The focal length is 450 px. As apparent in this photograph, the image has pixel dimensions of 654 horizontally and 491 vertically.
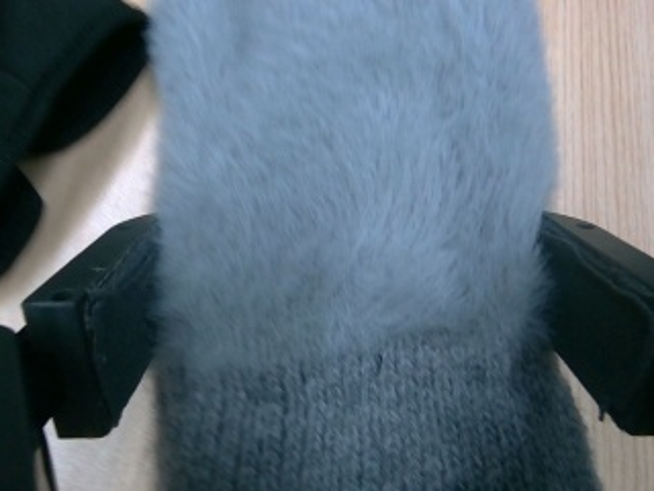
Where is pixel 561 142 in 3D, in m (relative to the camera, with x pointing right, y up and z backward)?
(0.063, 0.028, -0.121)

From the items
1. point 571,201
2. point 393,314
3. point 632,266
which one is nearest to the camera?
point 632,266

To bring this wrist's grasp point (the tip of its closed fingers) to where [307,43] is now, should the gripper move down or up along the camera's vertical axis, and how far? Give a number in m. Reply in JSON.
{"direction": "up", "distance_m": 0.049}

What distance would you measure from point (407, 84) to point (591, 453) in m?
0.094

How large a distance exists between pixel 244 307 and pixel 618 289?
0.069 metres

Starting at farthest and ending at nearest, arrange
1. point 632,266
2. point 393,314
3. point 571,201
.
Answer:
point 571,201
point 393,314
point 632,266

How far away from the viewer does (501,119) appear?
0.110 metres

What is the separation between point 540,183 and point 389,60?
0.161 ft

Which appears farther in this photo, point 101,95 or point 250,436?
point 101,95

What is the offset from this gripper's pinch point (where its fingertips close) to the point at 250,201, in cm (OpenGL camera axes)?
(-2.0, 0.6, 0.6)

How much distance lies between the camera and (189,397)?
92mm

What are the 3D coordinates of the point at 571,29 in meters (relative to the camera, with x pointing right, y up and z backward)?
(0.074, 0.065, -0.135)

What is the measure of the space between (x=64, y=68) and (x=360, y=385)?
10.2 cm

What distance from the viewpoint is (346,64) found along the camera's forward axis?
0.116 meters

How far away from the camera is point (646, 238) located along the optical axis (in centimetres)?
11.8

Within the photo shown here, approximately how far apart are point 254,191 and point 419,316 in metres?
0.047

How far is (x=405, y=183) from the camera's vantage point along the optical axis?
0.104m

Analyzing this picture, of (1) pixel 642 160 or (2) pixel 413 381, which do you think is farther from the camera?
(1) pixel 642 160

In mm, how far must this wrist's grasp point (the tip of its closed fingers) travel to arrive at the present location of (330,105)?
31

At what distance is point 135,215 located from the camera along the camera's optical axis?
109 mm

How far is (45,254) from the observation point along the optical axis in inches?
4.25

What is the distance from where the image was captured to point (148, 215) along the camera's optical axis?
0.325 feet

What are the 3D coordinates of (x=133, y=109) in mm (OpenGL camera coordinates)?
(-53, 37, -119)

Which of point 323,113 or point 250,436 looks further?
point 323,113

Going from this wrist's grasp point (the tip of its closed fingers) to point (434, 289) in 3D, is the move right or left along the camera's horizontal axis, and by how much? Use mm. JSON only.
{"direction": "right", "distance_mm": 21}

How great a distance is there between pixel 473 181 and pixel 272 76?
0.057 m

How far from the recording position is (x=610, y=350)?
7.6 cm
